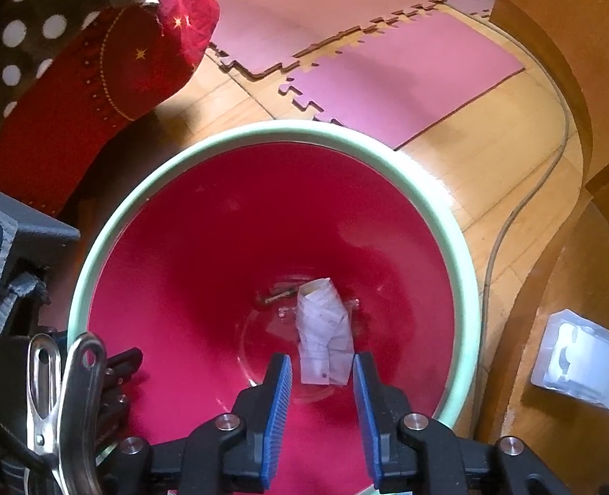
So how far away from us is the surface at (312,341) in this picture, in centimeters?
34.9
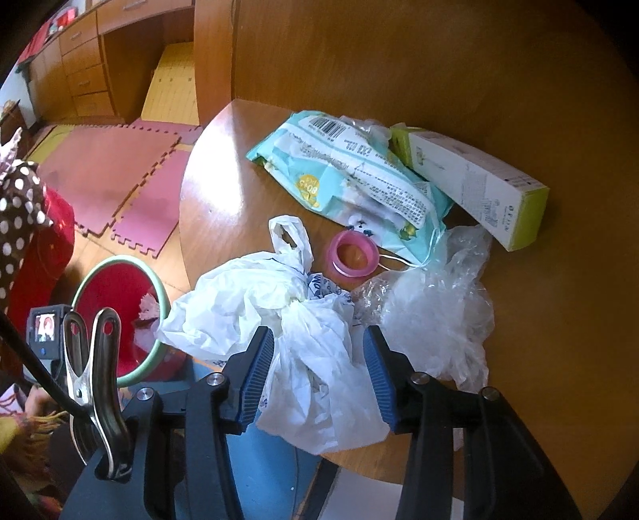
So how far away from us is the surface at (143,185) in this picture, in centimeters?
73.1
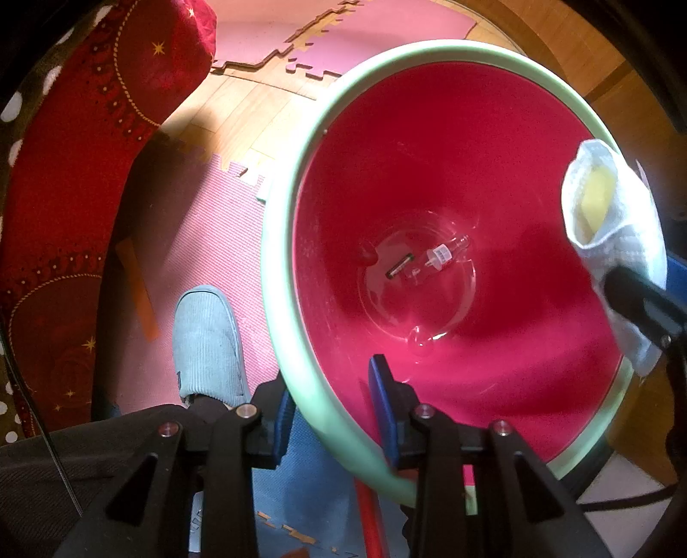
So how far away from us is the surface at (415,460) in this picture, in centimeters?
6.7
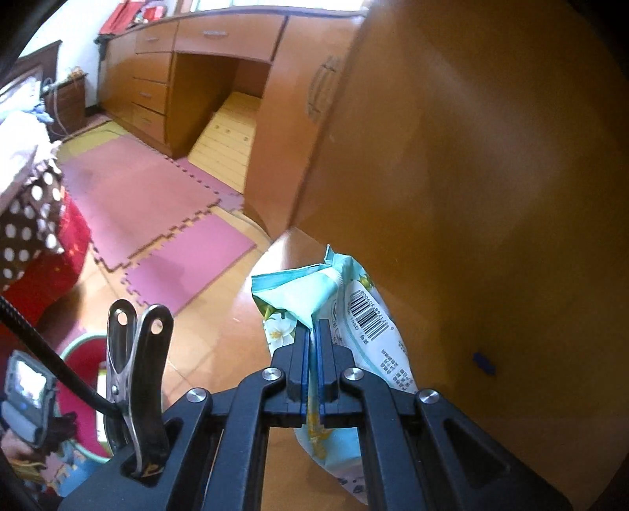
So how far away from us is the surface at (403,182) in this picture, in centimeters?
21.7
